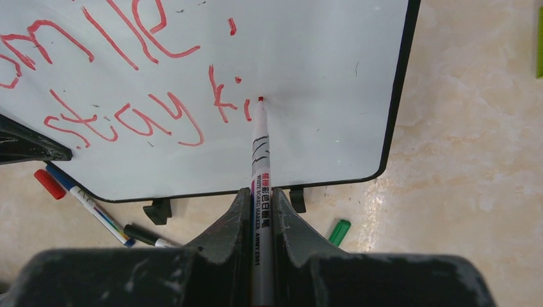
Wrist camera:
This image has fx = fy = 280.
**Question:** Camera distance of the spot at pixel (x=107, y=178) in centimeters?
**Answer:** 26.2

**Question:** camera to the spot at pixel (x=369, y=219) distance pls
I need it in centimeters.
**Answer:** 28.1

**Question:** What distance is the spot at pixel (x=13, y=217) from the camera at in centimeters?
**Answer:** 35.2

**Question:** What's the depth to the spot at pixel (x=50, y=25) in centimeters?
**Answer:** 14.3

